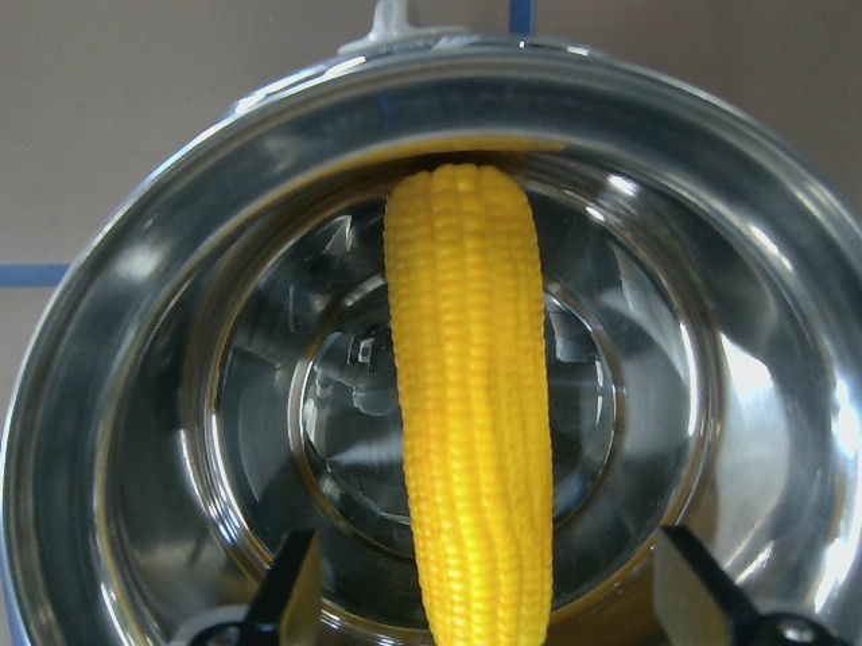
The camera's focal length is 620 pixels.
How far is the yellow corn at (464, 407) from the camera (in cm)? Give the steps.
Physical span ≈ 4.3 cm
Opposite edges: (403, 413), (545, 400)
Apparent span = √((545 − 403)² + (413 − 400)²) = 143 px
Distance = focal length × physical span ÷ apparent span = 620 × 4.3 ÷ 143 = 18.6 cm
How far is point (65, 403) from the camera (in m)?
0.150
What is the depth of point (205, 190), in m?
0.143
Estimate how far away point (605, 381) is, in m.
0.250
